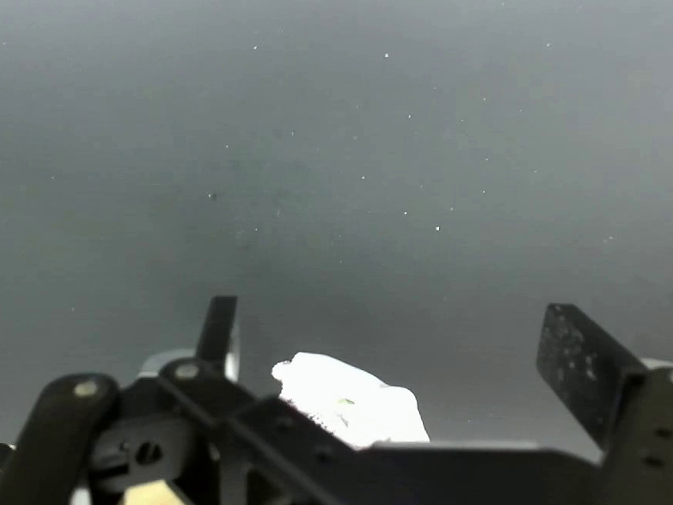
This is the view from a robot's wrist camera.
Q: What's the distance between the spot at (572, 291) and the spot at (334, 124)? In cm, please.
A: roughly 30.2 centimetres
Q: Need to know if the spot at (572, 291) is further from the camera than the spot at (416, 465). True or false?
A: true
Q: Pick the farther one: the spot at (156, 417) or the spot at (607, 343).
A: the spot at (607, 343)
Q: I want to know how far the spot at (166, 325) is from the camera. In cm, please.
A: roughly 60.7 centimetres
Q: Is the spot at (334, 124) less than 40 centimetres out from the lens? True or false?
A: false
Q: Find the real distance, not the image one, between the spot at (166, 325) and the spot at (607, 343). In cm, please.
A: roughly 53.6 centimetres
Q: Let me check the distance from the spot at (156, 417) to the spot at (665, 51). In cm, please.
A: roughly 57.7 centimetres
